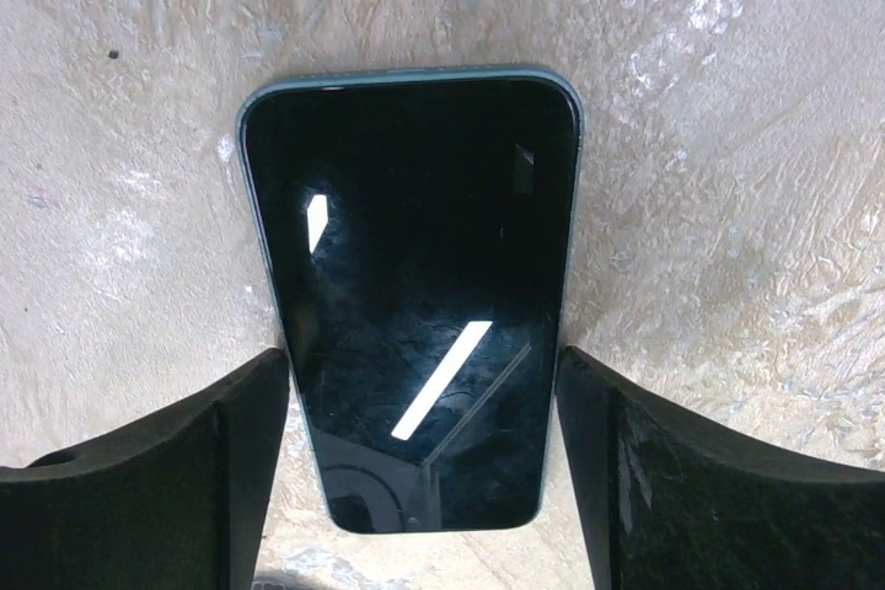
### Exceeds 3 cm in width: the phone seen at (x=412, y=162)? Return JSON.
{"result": true}

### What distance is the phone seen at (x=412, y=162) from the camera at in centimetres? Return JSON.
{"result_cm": 11.5}

